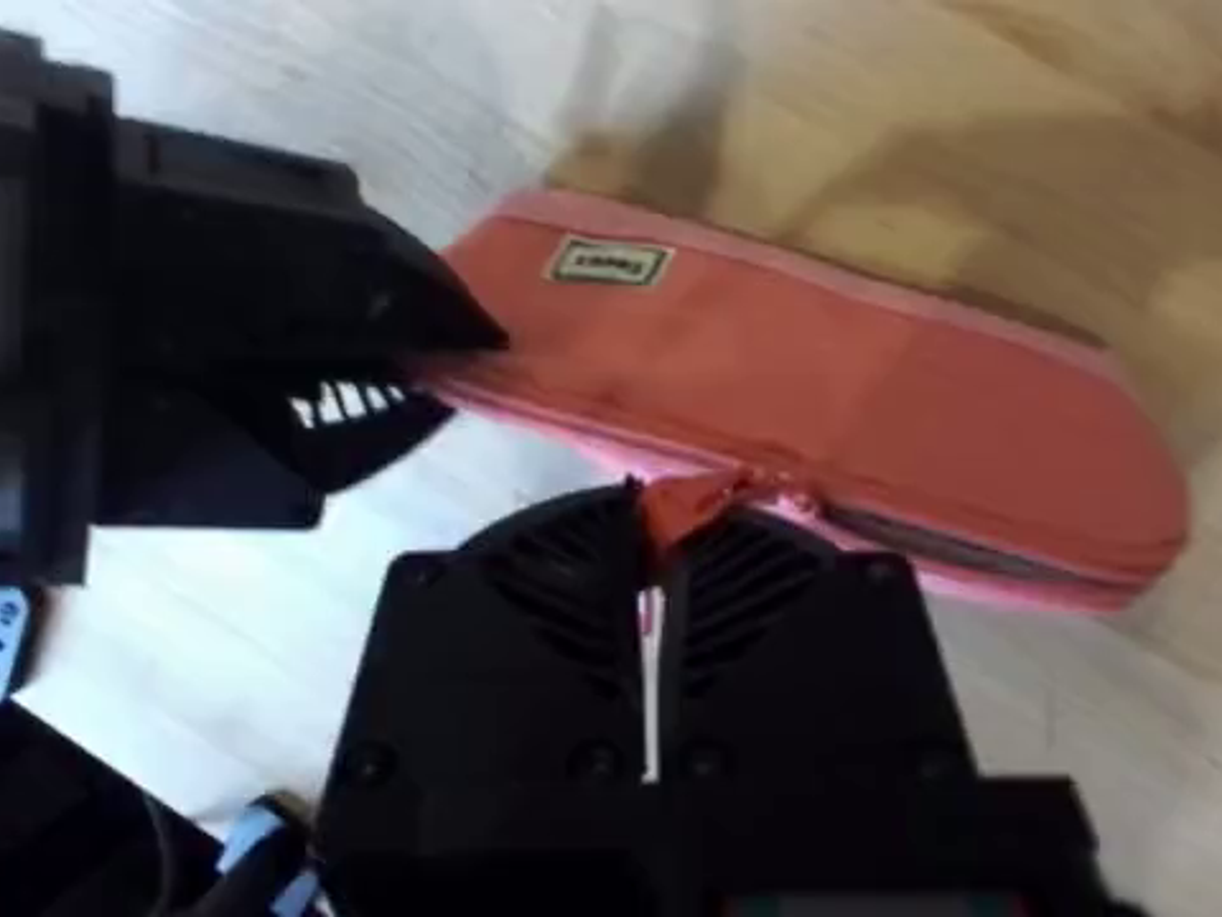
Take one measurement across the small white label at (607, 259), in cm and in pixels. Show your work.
Real size ≈ 3.5 cm
Opposite edges: (554, 257), (668, 263)
Size in the image = √((668 − 554)² + (263 − 257)²) = 114 px
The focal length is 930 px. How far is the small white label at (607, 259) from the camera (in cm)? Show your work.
Depth = focal length × real size / size in the image = 930 × 3.5 / 114 = 28.6 cm
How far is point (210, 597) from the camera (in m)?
0.404
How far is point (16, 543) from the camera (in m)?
0.189
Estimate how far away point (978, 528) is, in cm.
22.5
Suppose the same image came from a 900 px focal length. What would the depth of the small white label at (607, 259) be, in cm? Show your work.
Depth = focal length × real size / size in the image = 900 × 3.5 / 114 = 27.6 cm
